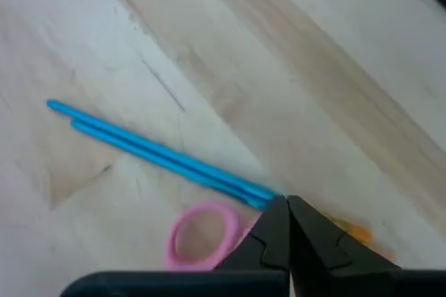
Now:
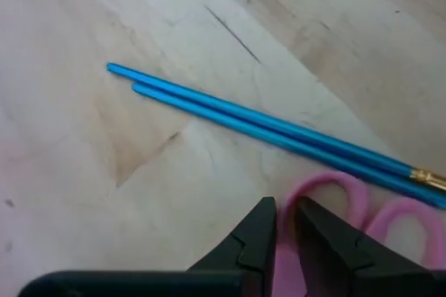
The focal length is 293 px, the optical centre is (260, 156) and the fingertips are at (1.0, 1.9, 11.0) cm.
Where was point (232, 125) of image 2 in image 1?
[158, 163]
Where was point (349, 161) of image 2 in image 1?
[250, 196]
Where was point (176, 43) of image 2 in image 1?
[113, 87]
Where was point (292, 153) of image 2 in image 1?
[206, 187]
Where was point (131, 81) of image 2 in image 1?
[70, 118]
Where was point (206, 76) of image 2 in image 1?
[139, 119]
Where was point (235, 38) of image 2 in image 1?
[166, 89]
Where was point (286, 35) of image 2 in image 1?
[207, 91]
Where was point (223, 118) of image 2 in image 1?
[150, 156]
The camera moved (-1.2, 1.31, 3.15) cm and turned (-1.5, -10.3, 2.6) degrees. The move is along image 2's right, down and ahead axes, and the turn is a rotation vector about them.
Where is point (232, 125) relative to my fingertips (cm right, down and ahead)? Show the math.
Same point in image 1: (158, 163)
Lens distortion: small
Without the rotation = (158, 163) rotated by (1.5, 10.3, -2.6) degrees = (214, 158)
Disparity in y = 158 - 125 = 33 px
Pixels from centre = 158 - 156 = 2 px
Depth = (focal length · move down - pixels from centre · move ahead) / disparity = (293 · 1.31 - 2 · 3.15) / 33 = (383.83 - 6.3) / 33 = 377.53 / 33 = 11.4 cm
Right of the camera = (x - centre x) · depth / focal length = (232 - 260) · 11.4 / 293 = -1.1 cm
Down from the camera = (y - centre y) · depth / focal length = (125 - 156) · 11.4 / 293 = -1.2 cm
From the fingertips = (right, down, depth) - fingertips = (-1.1, -1.2, 11.4) - (1.0, 1.9, 11.0) = (-2.1, -3.1, 0.4) cm
Would closing now pinch that exact spot? no
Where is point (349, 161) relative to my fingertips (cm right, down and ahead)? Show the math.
Same point in image 1: (250, 196)
Lens distortion: small
Without the rotation = (250, 196) rotated by (1.5, 10.3, -2.6) degrees = (305, 188)
Disparity in x = 305 - 349 = -44 px
Pixels from centre = 305 - 260 = 45 px
Depth = (focal length · move right - pixels from centre · move ahead) / disparity = (293 · (-1.2) - 45 · 3.15) / (-44) = (-351.6 - 141.75) / (-44) = -493.35 / (-44) = 11.2 cm
Right of the camera = (x - centre x) · depth / focal length = (349 - 260) · 11.2 / 293 = 3.4 cm
Down from the camera = (y - centre y) · depth / focal length = (161 - 156) · 11.2 / 293 = 0.2 cm
From the fingertips = (right, down, depth) - fingertips = (3.4, 0.2, 11.2) - (1.0, 1.9, 11.0) = (2.4, -1.7, 0.2) cm
Would closing now pinch that exact spot? maybe
